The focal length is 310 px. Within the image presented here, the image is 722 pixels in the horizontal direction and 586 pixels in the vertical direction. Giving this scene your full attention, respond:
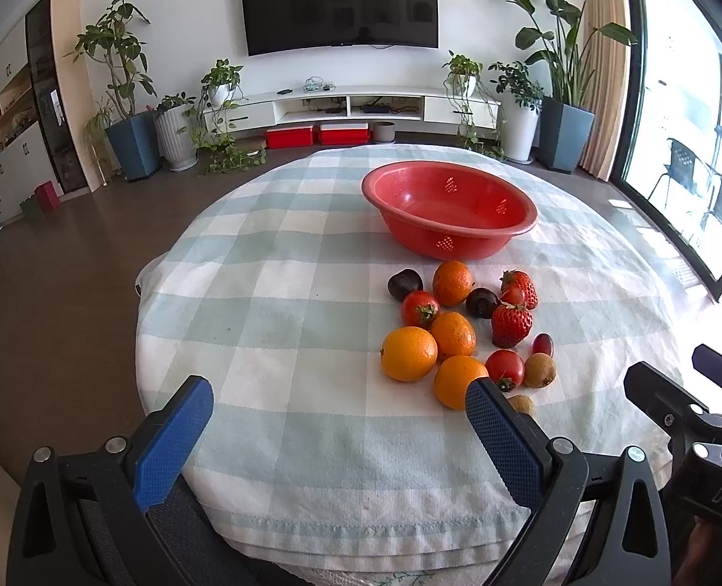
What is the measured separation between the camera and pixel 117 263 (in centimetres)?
132.8

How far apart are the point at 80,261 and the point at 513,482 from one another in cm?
226.1

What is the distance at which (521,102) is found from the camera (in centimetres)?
192.1

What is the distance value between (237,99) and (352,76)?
103.1cm

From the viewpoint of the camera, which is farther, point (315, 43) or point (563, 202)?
point (315, 43)

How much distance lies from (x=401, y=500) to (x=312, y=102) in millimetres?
2835

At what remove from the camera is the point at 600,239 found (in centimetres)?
38.7

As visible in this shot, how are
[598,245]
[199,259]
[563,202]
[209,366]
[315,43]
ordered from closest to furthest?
[209,366]
[199,259]
[598,245]
[563,202]
[315,43]

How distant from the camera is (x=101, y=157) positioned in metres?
2.075

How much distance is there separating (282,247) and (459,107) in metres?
2.482

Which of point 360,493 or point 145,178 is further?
point 145,178

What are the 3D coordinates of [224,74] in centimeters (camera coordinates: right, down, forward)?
(-110.0, -184.3, 190.4)

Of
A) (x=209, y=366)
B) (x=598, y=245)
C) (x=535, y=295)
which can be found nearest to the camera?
(x=209, y=366)

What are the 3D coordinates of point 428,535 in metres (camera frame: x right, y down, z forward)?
(0.044, 0.145, 0.139)

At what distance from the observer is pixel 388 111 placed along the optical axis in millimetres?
2273

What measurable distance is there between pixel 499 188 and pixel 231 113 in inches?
99.09

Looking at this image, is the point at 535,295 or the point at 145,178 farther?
the point at 145,178

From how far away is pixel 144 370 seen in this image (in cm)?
22.2

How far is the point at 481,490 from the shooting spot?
0.158 m

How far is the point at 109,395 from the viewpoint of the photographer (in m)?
0.787

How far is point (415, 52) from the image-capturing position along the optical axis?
6.637ft

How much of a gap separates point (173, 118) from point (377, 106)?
1777 millimetres

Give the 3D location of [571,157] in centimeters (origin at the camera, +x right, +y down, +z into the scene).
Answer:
(187.8, -117.4, 204.7)
